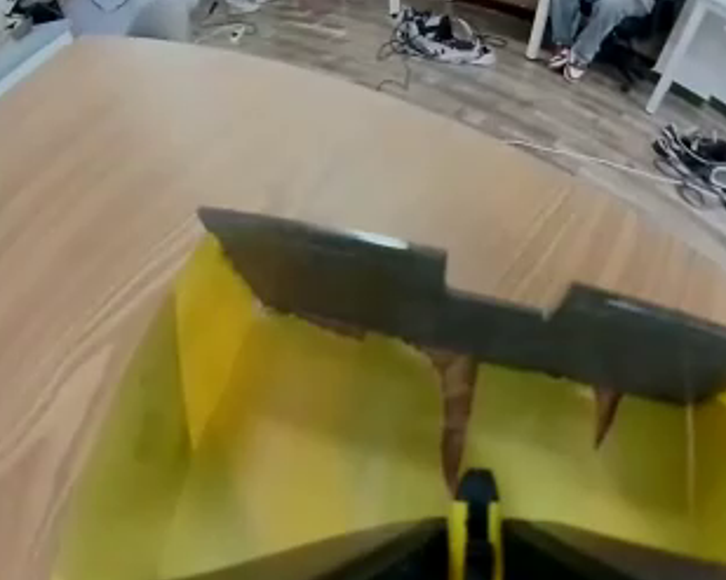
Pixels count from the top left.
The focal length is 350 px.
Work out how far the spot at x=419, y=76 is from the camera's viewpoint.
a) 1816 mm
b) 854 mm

a

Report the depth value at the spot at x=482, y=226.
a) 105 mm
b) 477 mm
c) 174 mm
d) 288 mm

c

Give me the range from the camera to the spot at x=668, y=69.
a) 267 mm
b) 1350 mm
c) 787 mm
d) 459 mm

b

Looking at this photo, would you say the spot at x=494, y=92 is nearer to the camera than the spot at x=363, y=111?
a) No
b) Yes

a

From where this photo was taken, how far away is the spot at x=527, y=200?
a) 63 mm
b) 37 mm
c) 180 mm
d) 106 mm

c

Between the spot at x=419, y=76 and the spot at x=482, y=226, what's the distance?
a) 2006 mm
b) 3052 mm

a

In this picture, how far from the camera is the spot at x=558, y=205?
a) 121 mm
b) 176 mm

b

